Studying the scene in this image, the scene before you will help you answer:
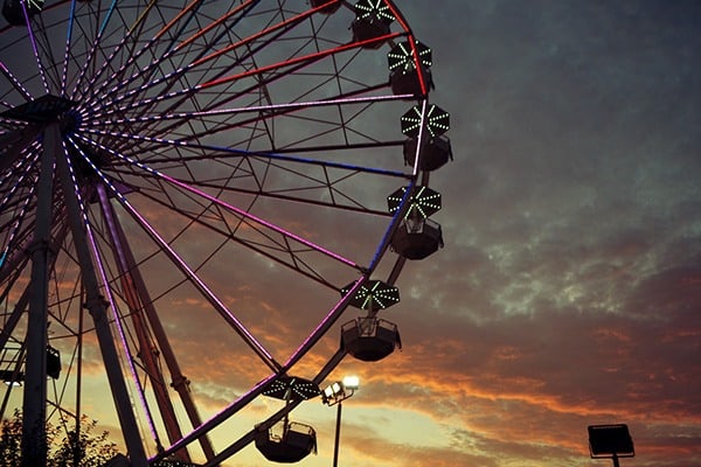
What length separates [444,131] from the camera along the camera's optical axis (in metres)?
21.9

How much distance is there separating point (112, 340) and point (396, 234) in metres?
9.02

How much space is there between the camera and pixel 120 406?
13.2 meters

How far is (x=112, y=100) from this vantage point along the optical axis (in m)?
19.2

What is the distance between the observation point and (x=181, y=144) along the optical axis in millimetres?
18828

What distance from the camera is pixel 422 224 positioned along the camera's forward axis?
20.8 m

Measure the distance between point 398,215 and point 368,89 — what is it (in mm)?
5105

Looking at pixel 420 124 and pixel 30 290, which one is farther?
pixel 420 124

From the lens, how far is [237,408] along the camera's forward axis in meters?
17.1

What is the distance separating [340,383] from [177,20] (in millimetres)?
11393

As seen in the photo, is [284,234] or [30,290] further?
[284,234]

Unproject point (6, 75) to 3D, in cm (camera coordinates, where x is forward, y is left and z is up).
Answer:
(2025, 933, 429)

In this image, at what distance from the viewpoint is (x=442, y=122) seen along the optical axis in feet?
71.8

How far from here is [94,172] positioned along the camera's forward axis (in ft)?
64.5

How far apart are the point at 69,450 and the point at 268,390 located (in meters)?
4.64

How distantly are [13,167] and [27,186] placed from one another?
75 cm

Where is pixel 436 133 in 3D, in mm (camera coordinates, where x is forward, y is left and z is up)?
(21797, -2506, 2915)

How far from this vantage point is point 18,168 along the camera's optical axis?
18.5 metres

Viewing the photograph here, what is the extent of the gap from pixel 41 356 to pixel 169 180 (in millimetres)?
7775

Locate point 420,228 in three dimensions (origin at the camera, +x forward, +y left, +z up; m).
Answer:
(20.67, -1.92, 0.15)
